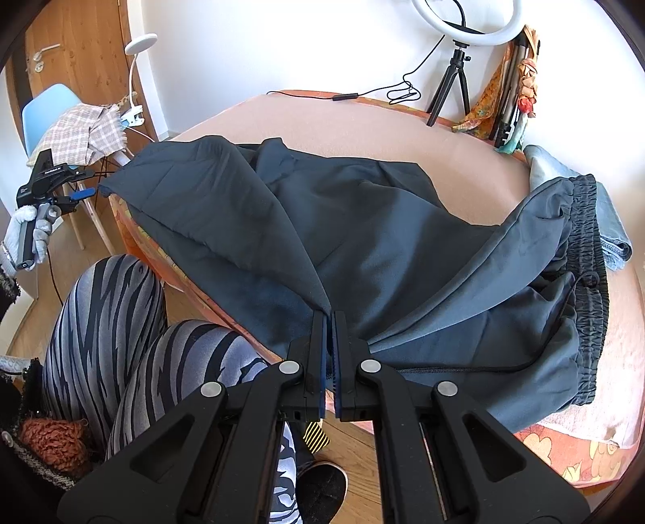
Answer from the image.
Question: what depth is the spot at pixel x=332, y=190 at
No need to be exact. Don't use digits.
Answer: eleven inches

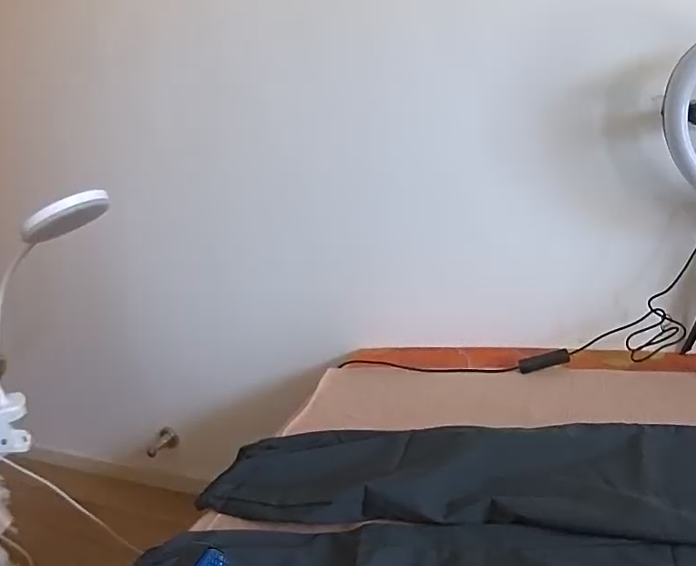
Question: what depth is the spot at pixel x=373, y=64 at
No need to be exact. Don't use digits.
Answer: thirty inches

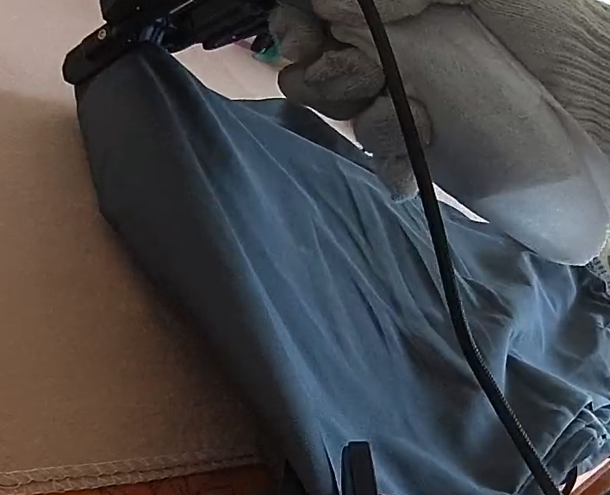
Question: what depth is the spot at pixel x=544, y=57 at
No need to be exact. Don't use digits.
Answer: five inches

